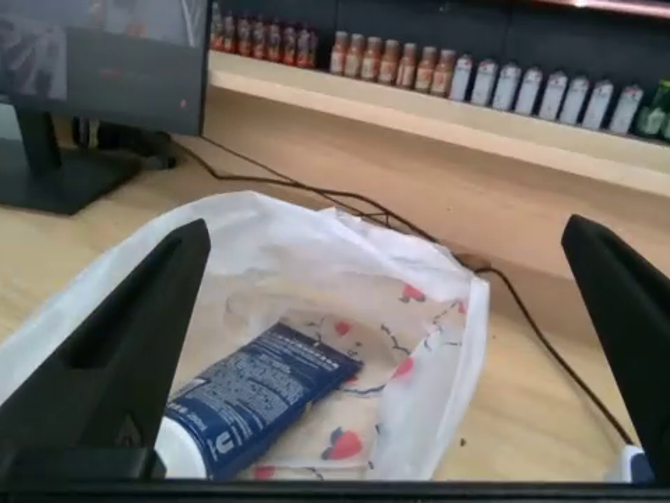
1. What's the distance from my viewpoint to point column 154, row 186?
66.2 cm
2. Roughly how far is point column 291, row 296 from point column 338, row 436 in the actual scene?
14.2 cm
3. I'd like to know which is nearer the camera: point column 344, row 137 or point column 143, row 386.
point column 143, row 386
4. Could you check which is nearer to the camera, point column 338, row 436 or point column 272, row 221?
point column 338, row 436
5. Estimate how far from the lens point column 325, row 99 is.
48.2 cm
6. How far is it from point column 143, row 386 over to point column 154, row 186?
63.3 cm
